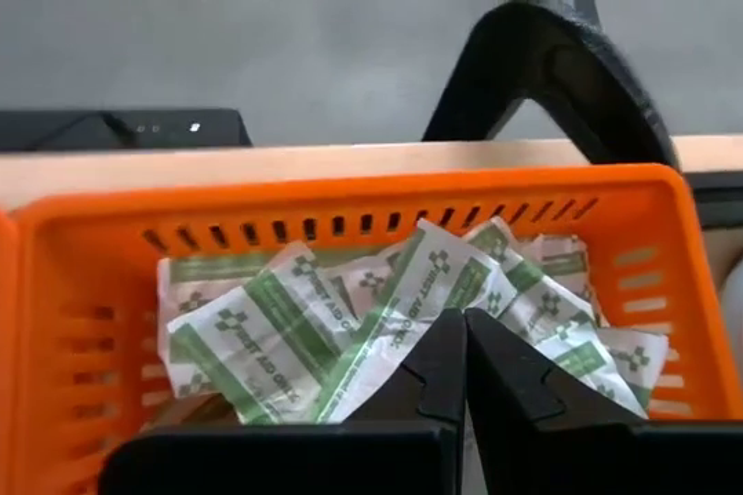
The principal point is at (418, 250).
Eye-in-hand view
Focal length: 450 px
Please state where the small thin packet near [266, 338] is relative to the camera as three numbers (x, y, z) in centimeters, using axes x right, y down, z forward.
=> (-3.5, 2.0, 10.2)
